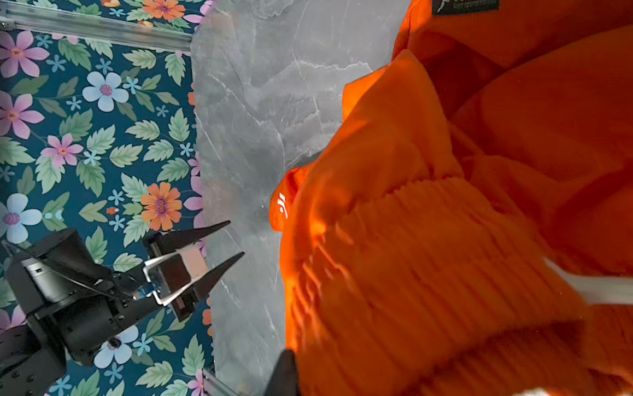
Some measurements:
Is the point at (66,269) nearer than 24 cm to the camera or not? Nope
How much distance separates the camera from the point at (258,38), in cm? 56.1 cm
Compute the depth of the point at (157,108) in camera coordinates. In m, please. 0.875 m
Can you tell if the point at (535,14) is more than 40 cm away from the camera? Nope
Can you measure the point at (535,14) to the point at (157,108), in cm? 85.3 cm
